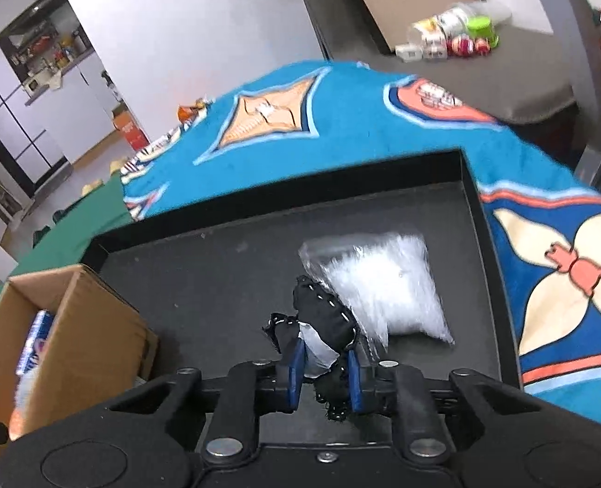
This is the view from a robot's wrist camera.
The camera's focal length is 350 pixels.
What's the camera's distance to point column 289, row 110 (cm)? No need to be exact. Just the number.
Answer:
43
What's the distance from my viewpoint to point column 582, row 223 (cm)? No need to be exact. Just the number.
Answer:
17
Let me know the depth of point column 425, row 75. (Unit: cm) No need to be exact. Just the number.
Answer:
45
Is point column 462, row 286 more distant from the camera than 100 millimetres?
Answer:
Yes.
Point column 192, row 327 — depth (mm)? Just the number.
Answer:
247
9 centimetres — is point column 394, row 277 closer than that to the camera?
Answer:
No.
